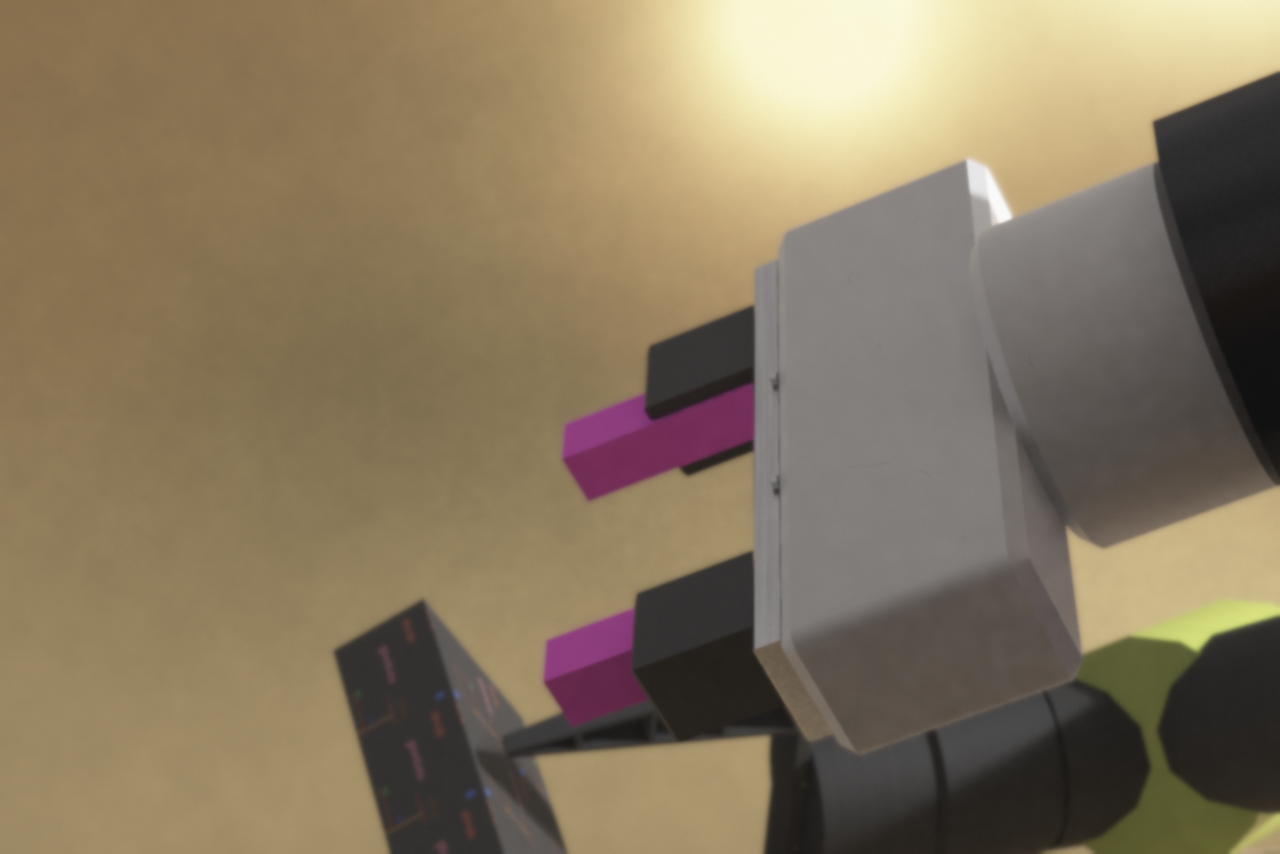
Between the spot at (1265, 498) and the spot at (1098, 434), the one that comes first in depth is the spot at (1098, 434).
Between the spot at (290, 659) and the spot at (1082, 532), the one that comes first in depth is the spot at (1082, 532).
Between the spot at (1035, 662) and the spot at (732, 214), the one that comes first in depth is the spot at (1035, 662).
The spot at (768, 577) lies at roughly 583mm from the camera.
